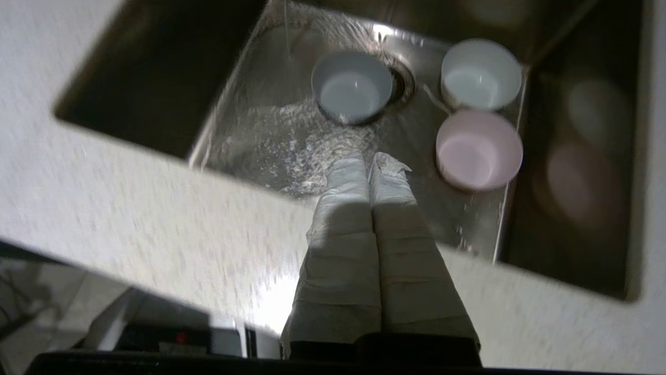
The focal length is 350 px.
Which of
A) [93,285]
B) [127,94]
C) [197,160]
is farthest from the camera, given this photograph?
[93,285]

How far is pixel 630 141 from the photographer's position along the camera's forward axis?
1.021 ft

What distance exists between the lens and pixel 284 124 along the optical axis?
1.756 feet

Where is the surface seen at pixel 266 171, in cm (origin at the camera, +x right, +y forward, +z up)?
(-9.8, 50.8, 2.3)

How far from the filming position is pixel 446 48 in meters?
0.590

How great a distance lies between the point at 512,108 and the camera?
1.832ft

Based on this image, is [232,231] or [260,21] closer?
[232,231]

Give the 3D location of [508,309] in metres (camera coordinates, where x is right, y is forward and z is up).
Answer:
(0.125, 0.245, -0.087)

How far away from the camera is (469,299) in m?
0.247

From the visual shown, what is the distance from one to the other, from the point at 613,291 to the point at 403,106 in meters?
0.369

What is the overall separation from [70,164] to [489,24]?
0.579m

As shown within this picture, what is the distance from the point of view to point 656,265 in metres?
0.258

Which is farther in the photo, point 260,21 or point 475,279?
point 260,21

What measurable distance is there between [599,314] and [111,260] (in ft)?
1.167

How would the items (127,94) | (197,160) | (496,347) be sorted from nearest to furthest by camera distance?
(496,347) → (127,94) → (197,160)

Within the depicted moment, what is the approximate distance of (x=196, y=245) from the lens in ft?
0.836

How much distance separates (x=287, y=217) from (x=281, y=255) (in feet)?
0.096

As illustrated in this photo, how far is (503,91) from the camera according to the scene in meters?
0.541

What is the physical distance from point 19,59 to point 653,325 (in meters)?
0.544

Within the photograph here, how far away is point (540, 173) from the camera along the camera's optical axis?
0.452 m

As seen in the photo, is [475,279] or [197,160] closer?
[475,279]

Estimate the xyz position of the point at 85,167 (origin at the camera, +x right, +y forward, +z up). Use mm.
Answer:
(-195, 269, 15)

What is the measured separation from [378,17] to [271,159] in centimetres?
30.7
